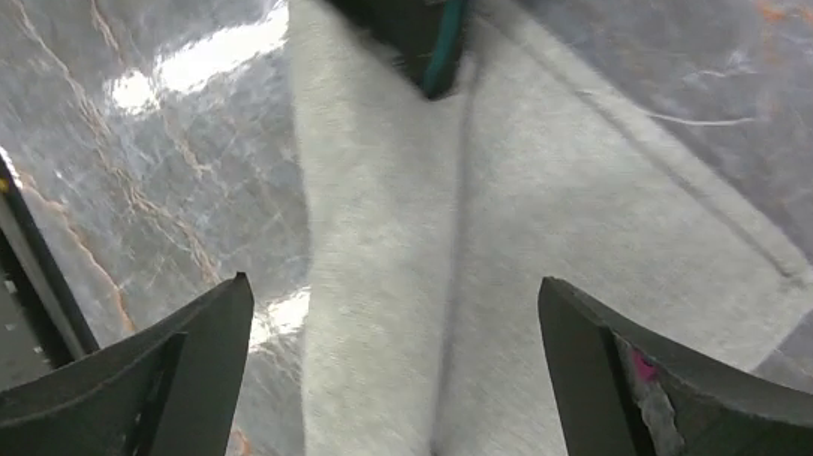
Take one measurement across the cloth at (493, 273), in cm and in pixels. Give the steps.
True size ≈ 19.1 cm
Edge pixels: (312, 278), (810, 267)
Size in pixels = √((810 - 312)² + (278 - 267)²) = 498 px
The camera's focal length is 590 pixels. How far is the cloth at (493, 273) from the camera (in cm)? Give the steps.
Distance = focal length × true size / size in pixels = 590 × 19.1 / 498 = 22.6 cm
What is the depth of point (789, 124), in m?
0.22
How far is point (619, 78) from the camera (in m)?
0.22
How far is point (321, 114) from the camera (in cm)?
19.7
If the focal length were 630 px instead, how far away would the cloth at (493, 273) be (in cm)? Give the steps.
Distance = focal length × true size / size in pixels = 630 × 19.1 / 498 = 24.2 cm
